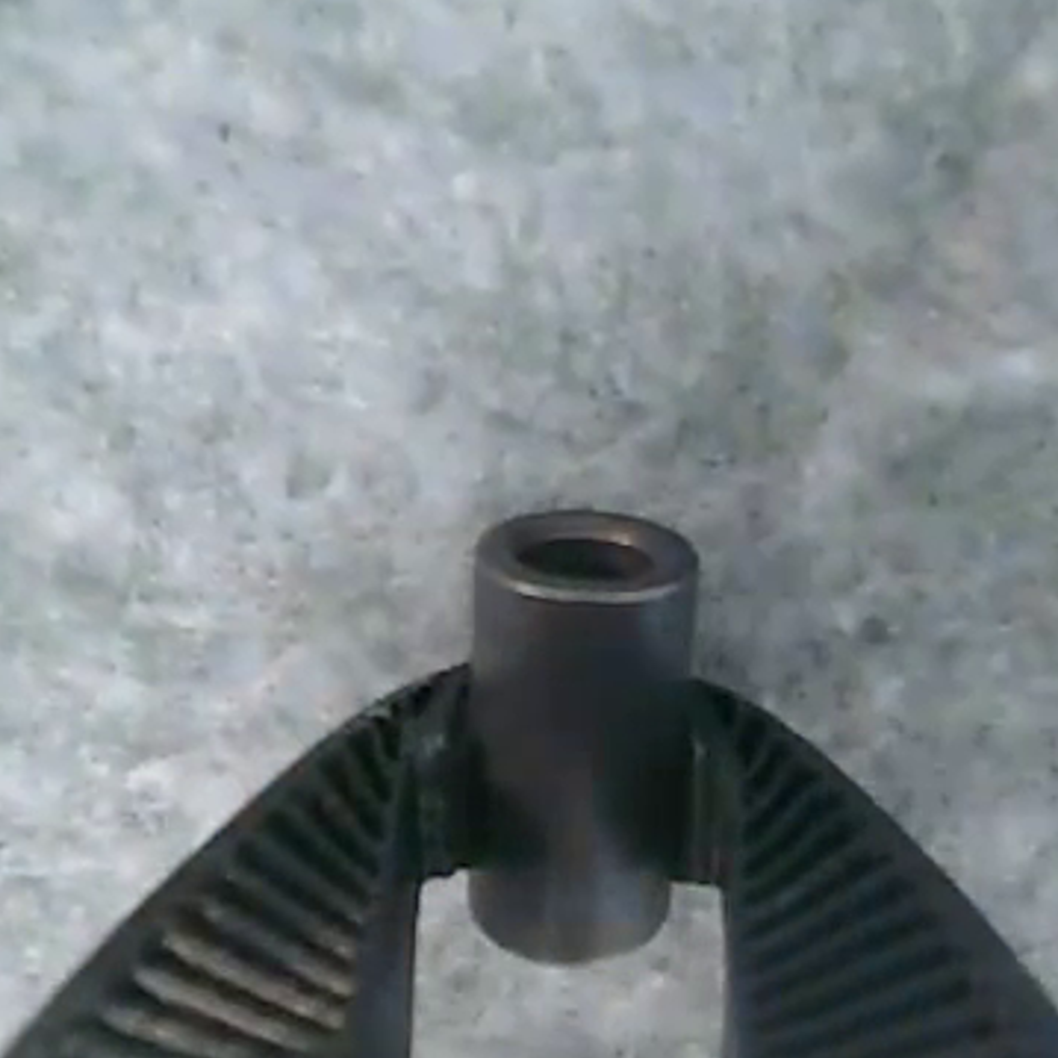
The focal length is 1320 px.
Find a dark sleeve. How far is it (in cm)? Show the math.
Location: (579, 649)
Opposite edges: (572, 965), (587, 511)
Apparent size = √((587 - 572)² + (965 - 511)²) = 454 px
Physical size ≈ 4.0 cm
Depth = focal length · physical size / apparent size = 1320 · 4.0 / 454 = 11.6 cm
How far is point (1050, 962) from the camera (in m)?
0.140
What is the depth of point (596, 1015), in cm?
14.0
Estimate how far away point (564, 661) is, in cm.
10.7
